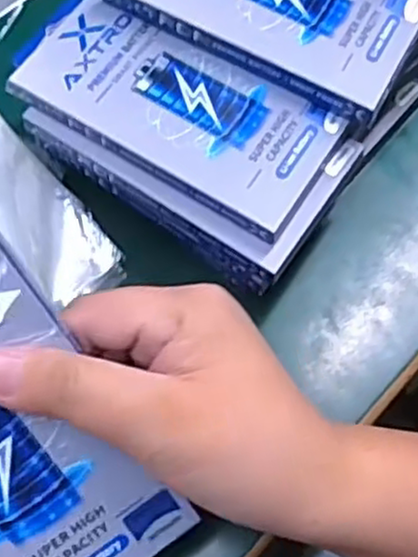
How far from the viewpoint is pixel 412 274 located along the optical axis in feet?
1.16

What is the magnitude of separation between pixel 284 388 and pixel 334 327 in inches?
4.14

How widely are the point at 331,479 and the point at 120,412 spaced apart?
74mm

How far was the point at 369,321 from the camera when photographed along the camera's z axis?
34.9 cm

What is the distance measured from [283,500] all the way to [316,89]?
168 millimetres

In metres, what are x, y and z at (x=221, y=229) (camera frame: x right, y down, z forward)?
(0.006, -0.021, 0.303)

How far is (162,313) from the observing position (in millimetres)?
240

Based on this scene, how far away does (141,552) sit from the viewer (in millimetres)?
254

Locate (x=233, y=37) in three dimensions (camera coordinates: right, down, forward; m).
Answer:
(0.011, -0.104, 0.307)

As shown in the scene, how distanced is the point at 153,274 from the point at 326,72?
128 mm

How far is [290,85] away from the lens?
0.31 meters

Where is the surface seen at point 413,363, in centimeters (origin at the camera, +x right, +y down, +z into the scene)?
(9.8, 4.1, 33.9)

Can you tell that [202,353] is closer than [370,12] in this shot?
Yes

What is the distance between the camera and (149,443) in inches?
9.00

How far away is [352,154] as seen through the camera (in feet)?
1.06

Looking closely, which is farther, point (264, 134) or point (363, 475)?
point (264, 134)

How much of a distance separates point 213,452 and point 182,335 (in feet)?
0.13

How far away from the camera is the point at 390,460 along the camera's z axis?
0.831 feet

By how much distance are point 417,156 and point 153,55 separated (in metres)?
0.15

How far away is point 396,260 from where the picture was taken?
14.16 inches
